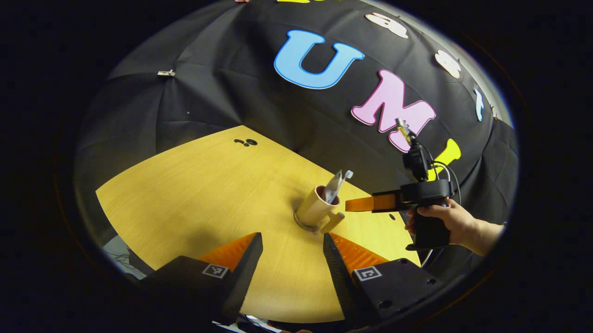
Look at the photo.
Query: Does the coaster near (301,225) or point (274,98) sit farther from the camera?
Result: point (274,98)
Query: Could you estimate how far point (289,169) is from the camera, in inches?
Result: 23 in
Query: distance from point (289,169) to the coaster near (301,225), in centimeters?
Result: 29 cm
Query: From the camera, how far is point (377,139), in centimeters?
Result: 59 cm
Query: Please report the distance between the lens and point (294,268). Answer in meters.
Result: 0.24 m
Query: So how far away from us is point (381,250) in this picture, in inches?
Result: 15 in
